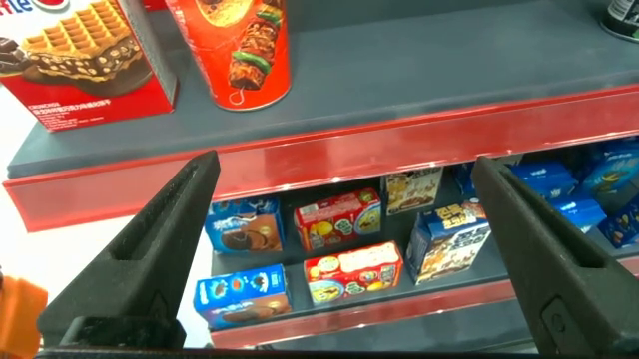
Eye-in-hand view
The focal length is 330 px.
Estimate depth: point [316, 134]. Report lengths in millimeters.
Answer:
Depth: 223 millimeters.
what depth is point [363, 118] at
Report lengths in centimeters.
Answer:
Looks like 23.7 centimeters.
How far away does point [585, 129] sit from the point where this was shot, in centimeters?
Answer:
Roughly 25.0 centimeters.
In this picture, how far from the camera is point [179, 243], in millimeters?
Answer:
Depth: 93 millimeters.
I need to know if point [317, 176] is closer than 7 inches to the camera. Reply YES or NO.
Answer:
NO.
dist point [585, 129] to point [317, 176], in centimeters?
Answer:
Approximately 21.2 centimeters.
